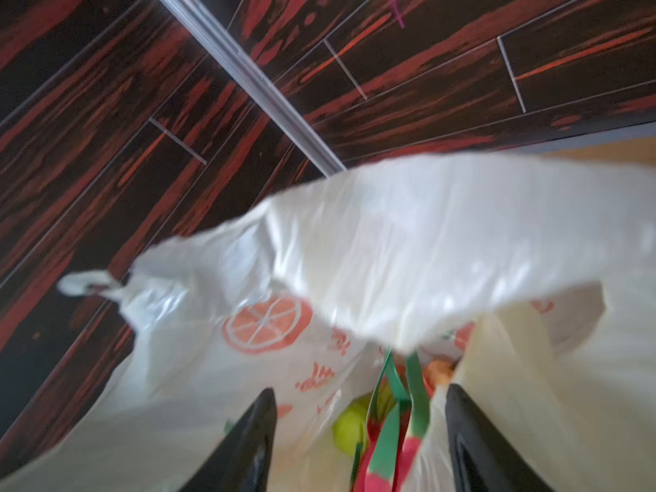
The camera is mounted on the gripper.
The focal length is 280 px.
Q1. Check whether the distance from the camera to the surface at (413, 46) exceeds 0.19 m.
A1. Yes

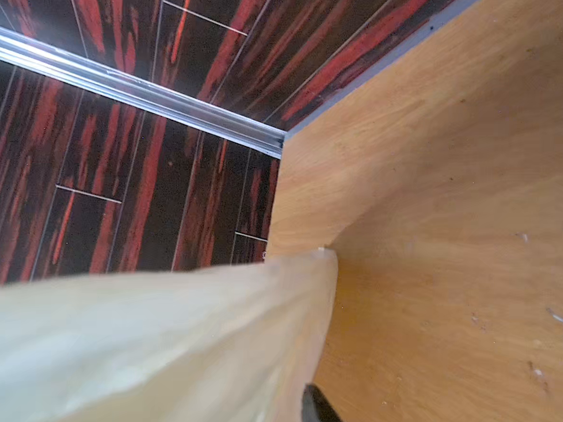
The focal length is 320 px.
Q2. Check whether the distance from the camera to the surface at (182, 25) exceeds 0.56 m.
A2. No

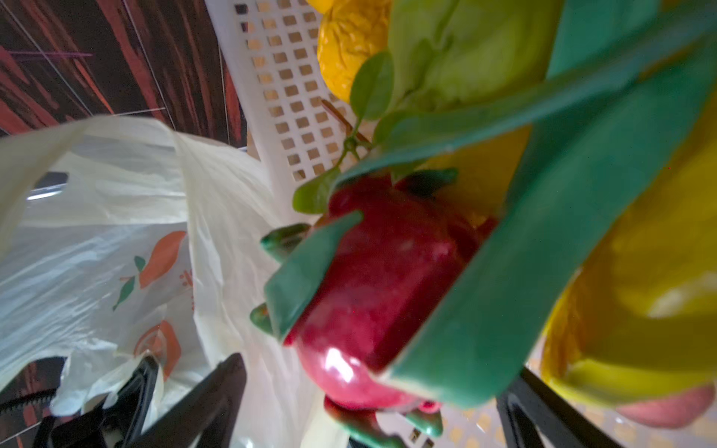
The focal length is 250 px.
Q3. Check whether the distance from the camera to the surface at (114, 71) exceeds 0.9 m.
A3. No

